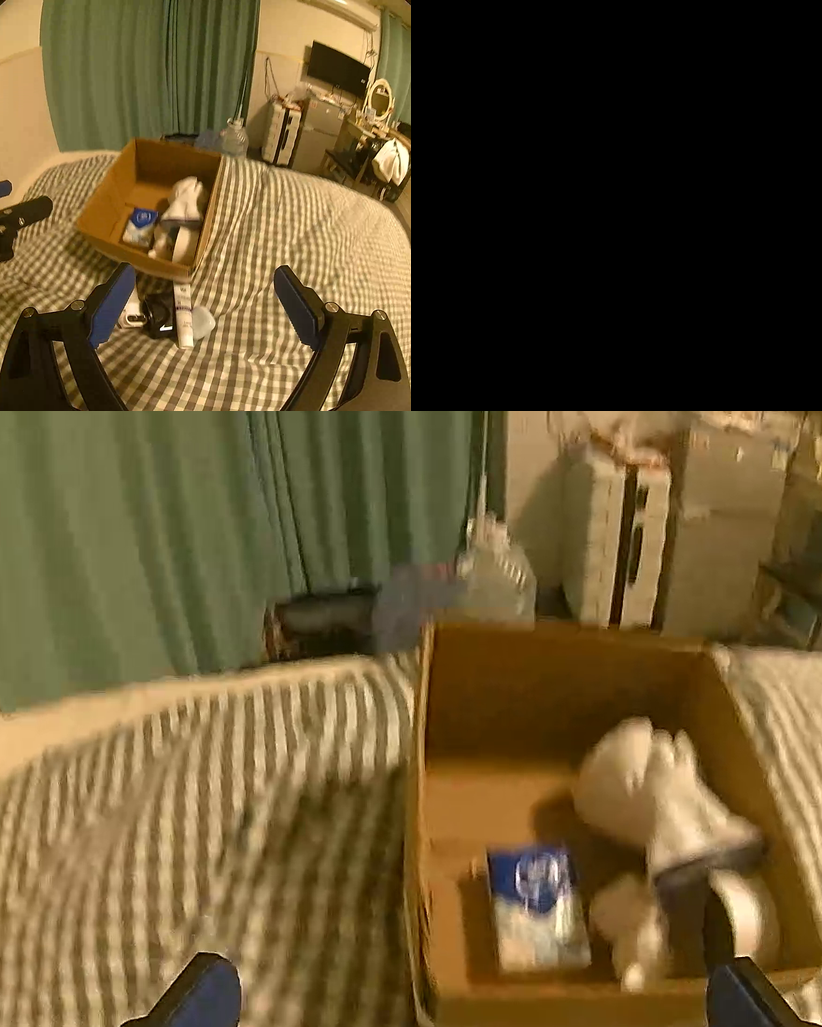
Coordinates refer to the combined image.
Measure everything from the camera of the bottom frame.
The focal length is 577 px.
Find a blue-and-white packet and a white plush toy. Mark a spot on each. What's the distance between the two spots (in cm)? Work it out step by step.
Blue-and-white packet: at (537, 920), depth ≈ 31.2 cm
White plush toy: at (668, 812), depth ≈ 29.2 cm
Difference across the image ≈ 9.0 cm
Depth difference = 31.2 - 29.2 = 2.0 cm
Total distance = sqrt(difference across the image^2 + depth difference^2) = sqrt(9.0^2 + 2.0^2) = 9.2 cm
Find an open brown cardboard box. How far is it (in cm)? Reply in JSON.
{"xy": [576, 1012], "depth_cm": 22.2}
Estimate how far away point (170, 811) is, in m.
0.38
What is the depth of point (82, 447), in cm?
77.5
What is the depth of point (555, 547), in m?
2.10
